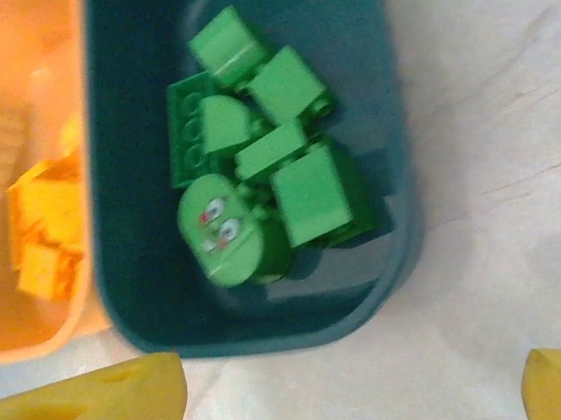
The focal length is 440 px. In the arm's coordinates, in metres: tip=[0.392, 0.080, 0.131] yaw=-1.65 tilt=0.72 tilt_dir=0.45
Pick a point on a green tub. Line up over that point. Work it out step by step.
Green tub: pixel (118, 275)
Going straight down, the gripper lands at: (457, 320)
Error right in the image: about -0.155 m
Error up in the image: about 0.023 m
Image right, in the arm's axes = (cos(yaw), sin(yaw)) = (cos(-1.65), sin(-1.65)) = (-0.079, -0.997)
Image up, in the arm's axes = (-sin(yaw), cos(yaw)) = (0.997, -0.079)
Move = error right * image right + error up * image up = -0.155 * (-0.079, -0.997) + 0.023 * (0.997, -0.079) = (0.035, 0.153) m
Target = tip + move = (0.392, 0.080) + (0.035, 0.153) = (0.427, 0.233) m
Distance to move = sqrt(0.035^2 + 0.153^2) = 0.157 m
Lined up before moving (within 0.02 m)? 0.157 >= 0.02, so no
